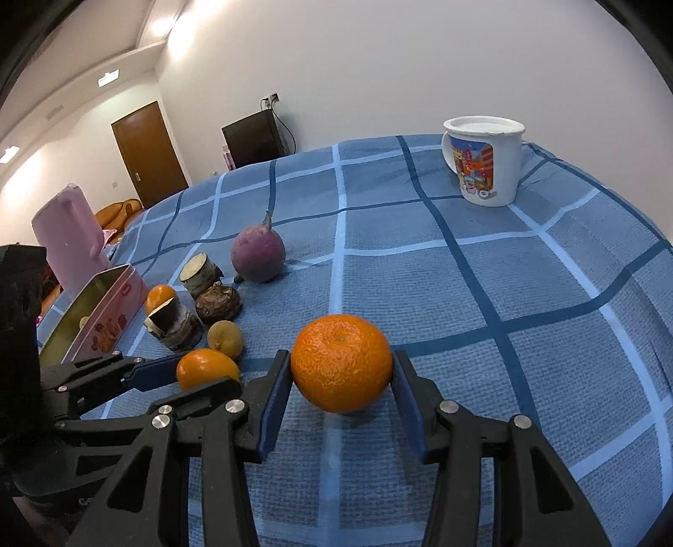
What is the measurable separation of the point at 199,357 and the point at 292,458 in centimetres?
7.8

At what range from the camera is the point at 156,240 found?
1.207ft

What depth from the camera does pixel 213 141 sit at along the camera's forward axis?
7.685ft

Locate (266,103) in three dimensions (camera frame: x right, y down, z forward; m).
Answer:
(-0.543, -1.368, 1.474)

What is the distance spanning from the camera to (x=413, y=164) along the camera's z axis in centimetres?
32.4

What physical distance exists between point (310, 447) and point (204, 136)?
3.378m

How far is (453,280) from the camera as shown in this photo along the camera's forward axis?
182 mm

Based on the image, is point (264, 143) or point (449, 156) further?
point (264, 143)

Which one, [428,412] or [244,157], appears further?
[244,157]

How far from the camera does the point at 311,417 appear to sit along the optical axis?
0.126m

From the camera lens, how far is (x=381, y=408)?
123 mm

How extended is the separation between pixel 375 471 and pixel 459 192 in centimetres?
31.9

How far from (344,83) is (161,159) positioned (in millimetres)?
3628

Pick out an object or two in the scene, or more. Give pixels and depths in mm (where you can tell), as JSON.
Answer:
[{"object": "white mug", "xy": [484, 162], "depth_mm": 218}, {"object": "pink pitcher", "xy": [70, 238]}, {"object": "brown door", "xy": [149, 154], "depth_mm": 2837}, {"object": "pink tin", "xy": [99, 312]}]

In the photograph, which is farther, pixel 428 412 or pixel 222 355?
pixel 222 355

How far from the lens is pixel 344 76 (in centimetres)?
104.2

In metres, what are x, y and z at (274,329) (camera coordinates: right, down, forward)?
(-0.048, 0.029, 0.181)

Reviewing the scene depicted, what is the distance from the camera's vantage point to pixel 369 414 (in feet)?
0.398
